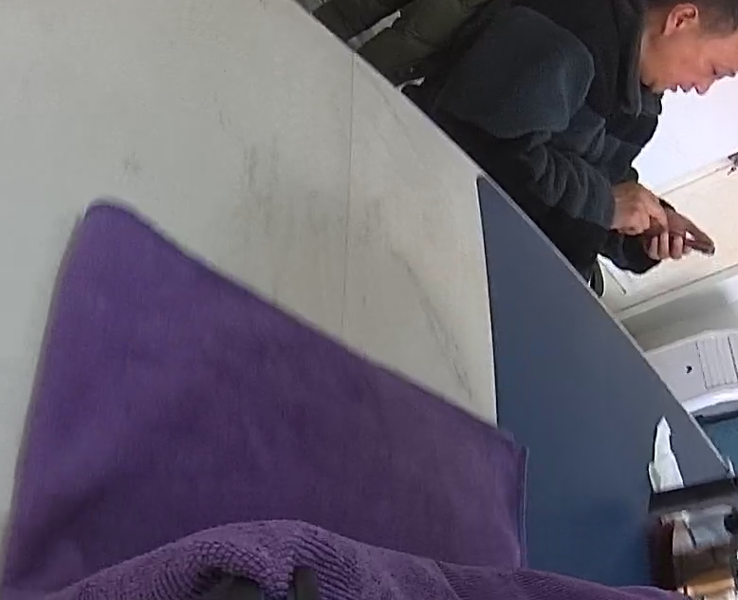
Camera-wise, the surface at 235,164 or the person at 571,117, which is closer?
The surface at 235,164.
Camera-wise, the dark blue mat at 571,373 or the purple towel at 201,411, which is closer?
The purple towel.
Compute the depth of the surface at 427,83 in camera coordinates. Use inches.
44.4 inches.
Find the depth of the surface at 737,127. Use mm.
2352 millimetres.
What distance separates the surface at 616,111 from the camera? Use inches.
43.3 inches.
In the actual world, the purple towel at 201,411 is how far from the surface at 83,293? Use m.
0.067 metres.
